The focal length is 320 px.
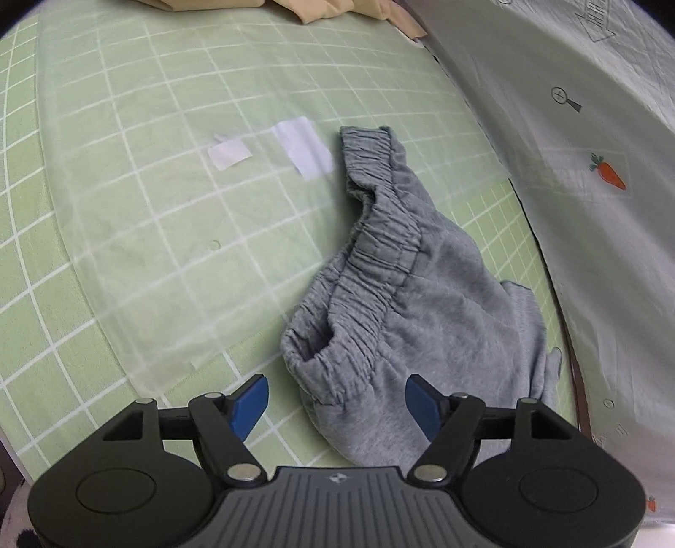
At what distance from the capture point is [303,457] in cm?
20.0

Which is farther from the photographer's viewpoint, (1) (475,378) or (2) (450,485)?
(1) (475,378)

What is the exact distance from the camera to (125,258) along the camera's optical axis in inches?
6.15

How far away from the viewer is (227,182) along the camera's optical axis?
199mm

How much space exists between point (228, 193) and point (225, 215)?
0.057 ft

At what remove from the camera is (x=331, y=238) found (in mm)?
242

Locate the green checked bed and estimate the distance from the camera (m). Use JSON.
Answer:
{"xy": [127, 253], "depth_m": 0.157}

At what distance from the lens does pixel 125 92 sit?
0.517 ft

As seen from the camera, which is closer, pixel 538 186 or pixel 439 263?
pixel 439 263

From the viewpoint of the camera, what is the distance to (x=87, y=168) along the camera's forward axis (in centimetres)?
14.3

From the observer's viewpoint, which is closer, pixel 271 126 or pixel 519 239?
pixel 271 126

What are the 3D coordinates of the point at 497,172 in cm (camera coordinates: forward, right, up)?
(44.6, 26.7, 22.0)

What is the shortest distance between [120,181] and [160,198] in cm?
3.3

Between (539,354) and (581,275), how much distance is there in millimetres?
223

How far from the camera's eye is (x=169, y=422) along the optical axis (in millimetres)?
82

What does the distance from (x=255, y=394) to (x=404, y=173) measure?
0.23 meters

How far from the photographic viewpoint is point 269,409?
7.62 inches

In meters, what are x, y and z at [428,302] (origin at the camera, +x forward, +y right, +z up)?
(0.249, 0.074, 0.001)
